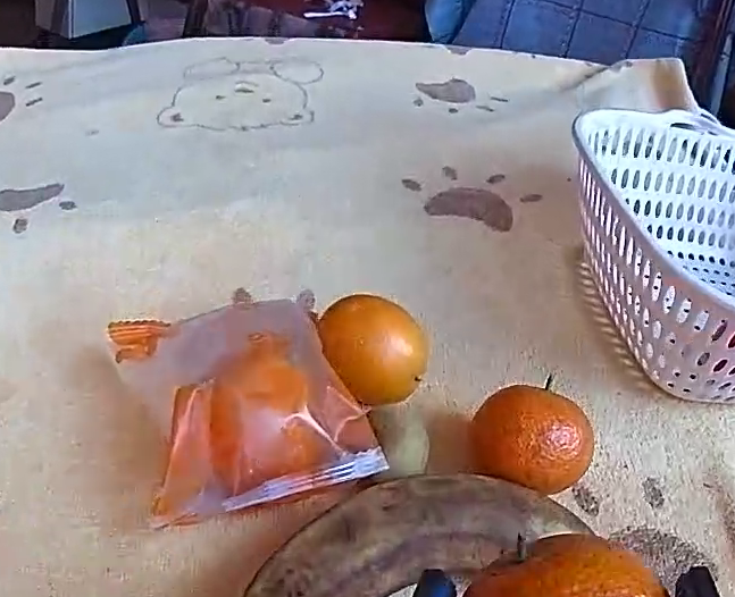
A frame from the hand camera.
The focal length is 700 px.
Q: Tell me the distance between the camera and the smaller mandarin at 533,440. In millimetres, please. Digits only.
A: 207
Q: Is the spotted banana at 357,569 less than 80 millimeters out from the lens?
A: No
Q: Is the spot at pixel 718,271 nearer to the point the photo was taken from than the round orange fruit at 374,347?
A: No
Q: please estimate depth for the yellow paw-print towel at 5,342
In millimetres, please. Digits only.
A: 265
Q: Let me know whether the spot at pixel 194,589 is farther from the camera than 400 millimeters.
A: No
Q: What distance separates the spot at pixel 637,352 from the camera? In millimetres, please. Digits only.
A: 267
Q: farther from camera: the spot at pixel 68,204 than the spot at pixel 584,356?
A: Yes
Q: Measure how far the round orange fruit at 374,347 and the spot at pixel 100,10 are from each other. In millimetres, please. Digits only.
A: 3116
